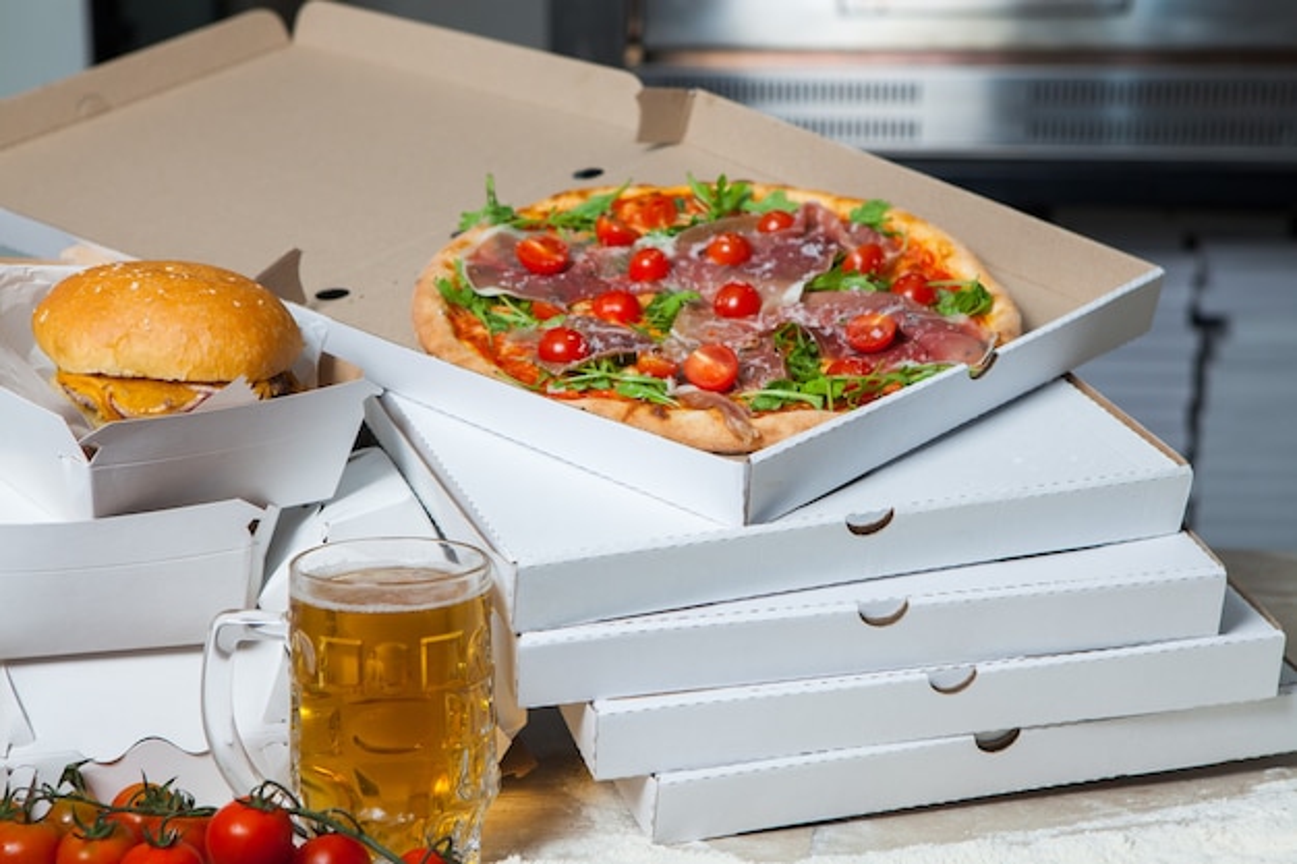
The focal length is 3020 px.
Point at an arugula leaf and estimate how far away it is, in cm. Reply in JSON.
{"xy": [612, 382], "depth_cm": 152.3}
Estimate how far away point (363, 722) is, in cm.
125.0
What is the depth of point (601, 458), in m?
1.395
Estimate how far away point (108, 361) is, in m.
1.400
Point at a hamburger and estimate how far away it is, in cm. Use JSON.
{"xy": [164, 338], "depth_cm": 140.0}
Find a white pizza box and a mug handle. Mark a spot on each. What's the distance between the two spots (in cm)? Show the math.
White pizza box: at (823, 541), depth ≈ 134.9 cm
Mug handle: at (224, 690), depth ≈ 126.7 cm
Gap in the image plane ≈ 26.2 cm
Depth gap = 134.9 - 126.7 = 8.2 cm
Total distance = sqrt(gap in the image plane^2 + depth gap^2) = sqrt(26.2^2 + 8.2^2) = 27.5 cm
